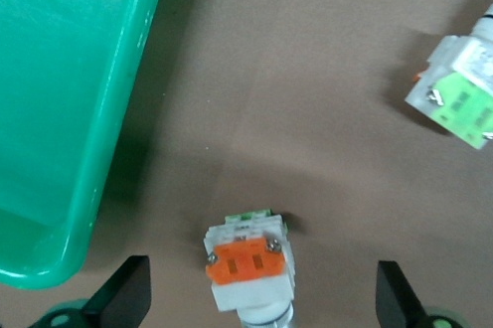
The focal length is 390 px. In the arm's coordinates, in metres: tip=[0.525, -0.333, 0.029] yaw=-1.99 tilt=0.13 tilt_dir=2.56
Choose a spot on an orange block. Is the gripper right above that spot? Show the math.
Orange block: at (251, 276)
Going straight down, the gripper lands at: (265, 270)
Offset right in the picture ≈ -0.006 m
Offset up in the picture ≈ -0.003 m
Picture right, in the arm's axes = (cos(yaw), sin(yaw)) = (cos(-1.99), sin(-1.99)) = (-0.407, -0.913)
Picture up, in the arm's axes = (-sin(yaw), cos(yaw)) = (0.913, -0.407)
Move = offset right × picture right + offset up × picture up = -0.006 × (-0.407, -0.913) + (-0.003) × (0.913, -0.407) = (0.000, 0.007) m
New position = tip + move = (0.525, -0.333) + (0.000, 0.007) = (0.525, -0.326) m
Length of the move = √(0.000² + 0.007²) = 0.007 m
Lined up (within 0.02 m)? 0.007 < 0.02, so yes
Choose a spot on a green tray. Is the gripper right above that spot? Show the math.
Green tray: at (37, 44)
Going straight down, the gripper lands at: (265, 270)
Offset right in the picture ≈ -0.105 m
Offset up in the picture ≈ 0.102 m
Picture right, in the arm's axes = (cos(yaw), sin(yaw)) = (cos(-1.99), sin(-1.99)) = (-0.407, -0.913)
Picture up, in the arm's axes = (-sin(yaw), cos(yaw)) = (0.913, -0.407)
Move = offset right × picture right + offset up × picture up = -0.105 × (-0.407, -0.913) + 0.102 × (0.913, -0.407) = (0.136, 0.054) m
New position = tip + move = (0.525, -0.333) + (0.136, 0.054) = (0.661, -0.279) m
Length of the move = √(0.136² + 0.054²) = 0.146 m
Lined up (within 0.02 m)? 0.146 ≥ 0.02, so no
